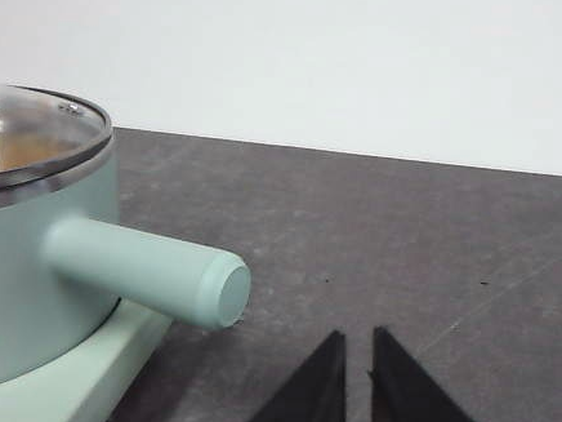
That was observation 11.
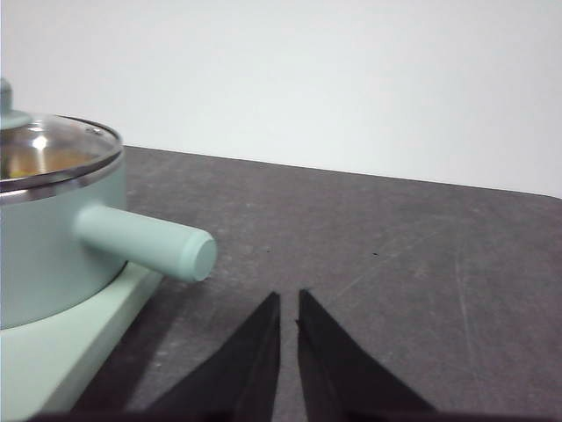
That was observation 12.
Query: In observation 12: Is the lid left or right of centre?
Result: left
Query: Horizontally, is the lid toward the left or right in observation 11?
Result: left
